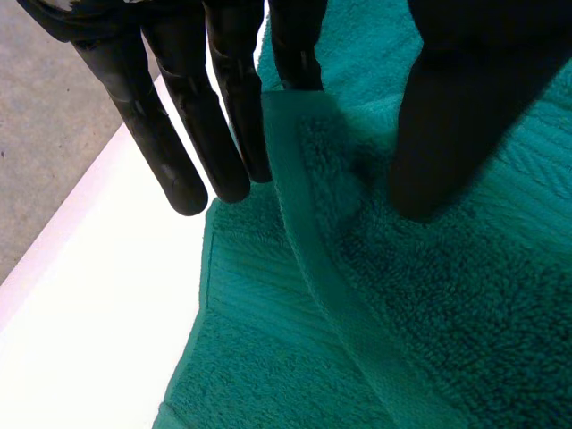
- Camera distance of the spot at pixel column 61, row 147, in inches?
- Looks like 21.2 inches.
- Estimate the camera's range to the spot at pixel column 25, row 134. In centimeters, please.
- Its depth is about 50.8 centimeters.
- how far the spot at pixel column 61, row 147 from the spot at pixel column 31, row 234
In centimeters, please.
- Best guess: 14.2 centimeters.
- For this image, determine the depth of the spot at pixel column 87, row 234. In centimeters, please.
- I'd estimate 39.3 centimeters.
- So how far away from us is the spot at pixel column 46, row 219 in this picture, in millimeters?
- 547 millimeters.
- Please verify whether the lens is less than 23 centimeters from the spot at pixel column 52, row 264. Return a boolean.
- false
